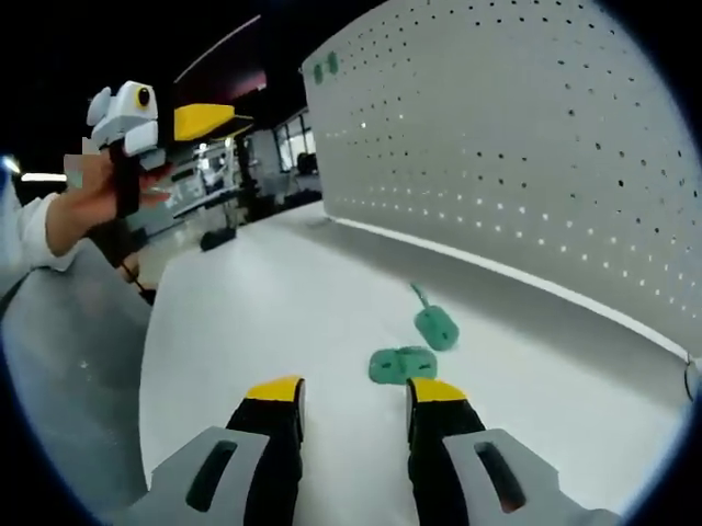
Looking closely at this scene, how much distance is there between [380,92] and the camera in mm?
245

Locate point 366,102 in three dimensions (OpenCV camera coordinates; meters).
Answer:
(0.017, -0.244, 0.272)

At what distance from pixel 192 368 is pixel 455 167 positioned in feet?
1.088

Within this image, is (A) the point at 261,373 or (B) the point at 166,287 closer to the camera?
(A) the point at 261,373

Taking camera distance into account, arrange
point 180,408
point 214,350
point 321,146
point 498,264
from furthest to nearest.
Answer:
point 321,146 → point 498,264 → point 214,350 → point 180,408

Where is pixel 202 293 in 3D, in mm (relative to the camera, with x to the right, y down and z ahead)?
(-218, 32, 280)

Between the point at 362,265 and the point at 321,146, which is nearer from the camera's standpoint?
the point at 362,265

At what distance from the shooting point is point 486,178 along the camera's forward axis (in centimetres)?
19.8

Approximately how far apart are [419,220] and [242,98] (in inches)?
28.19

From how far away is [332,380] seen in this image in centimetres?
14.4

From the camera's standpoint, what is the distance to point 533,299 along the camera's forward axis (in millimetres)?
174

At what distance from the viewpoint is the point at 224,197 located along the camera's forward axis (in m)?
0.712

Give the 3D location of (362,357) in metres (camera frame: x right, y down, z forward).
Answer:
(0.005, 0.062, 0.159)

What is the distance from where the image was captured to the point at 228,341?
0.187 metres

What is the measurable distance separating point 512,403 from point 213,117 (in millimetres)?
276

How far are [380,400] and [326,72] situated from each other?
0.468 metres

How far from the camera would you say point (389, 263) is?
28.0 cm

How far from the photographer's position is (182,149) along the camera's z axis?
0.516 feet

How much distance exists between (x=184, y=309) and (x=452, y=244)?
1.171ft

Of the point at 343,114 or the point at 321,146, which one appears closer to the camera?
the point at 343,114

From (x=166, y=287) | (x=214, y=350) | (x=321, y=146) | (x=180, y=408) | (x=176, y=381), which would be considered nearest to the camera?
(x=180, y=408)

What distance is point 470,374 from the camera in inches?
5.07

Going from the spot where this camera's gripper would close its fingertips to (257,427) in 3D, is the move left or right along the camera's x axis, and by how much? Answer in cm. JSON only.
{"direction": "left", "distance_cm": 4.5}

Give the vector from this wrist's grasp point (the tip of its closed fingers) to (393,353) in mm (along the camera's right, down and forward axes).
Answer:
(15, 1, 23)

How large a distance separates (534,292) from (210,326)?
1.115ft

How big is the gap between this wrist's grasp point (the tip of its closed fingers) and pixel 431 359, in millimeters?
40

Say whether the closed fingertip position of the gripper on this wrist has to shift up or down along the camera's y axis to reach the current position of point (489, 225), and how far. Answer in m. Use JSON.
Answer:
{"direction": "up", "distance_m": 0.105}
